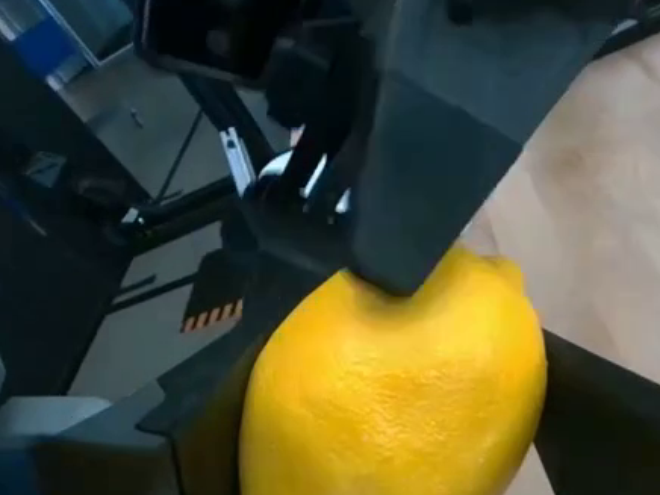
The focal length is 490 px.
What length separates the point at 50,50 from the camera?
13.550 feet

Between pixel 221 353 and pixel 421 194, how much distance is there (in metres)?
0.044

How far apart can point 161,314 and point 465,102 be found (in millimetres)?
2473

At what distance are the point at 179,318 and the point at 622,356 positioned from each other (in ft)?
7.165

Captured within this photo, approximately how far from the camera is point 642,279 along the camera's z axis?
32.0 cm

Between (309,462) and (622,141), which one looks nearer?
(309,462)

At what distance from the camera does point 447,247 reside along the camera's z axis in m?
0.084

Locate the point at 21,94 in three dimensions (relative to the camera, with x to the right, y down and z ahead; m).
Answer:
(-1.727, -0.859, 2.842)

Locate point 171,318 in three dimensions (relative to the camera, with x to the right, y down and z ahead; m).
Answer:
(-0.729, 0.330, 2.305)

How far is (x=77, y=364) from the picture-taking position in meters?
2.454

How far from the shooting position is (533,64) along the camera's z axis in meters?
0.094

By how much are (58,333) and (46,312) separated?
0.116 meters

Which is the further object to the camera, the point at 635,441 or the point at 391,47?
the point at 391,47

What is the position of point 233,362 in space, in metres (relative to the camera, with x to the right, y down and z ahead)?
(-0.016, 0.019, 0.082)

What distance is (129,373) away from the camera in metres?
2.167

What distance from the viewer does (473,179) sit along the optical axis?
0.288 ft

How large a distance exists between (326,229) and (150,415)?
0.118 meters

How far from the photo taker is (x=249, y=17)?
6.12 inches

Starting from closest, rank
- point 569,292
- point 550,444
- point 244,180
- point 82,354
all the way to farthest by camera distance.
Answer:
1. point 550,444
2. point 569,292
3. point 244,180
4. point 82,354

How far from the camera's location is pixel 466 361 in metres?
0.078

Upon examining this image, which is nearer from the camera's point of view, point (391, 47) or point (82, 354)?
point (391, 47)

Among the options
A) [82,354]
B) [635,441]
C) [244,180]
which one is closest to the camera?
[635,441]

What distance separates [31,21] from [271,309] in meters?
4.814
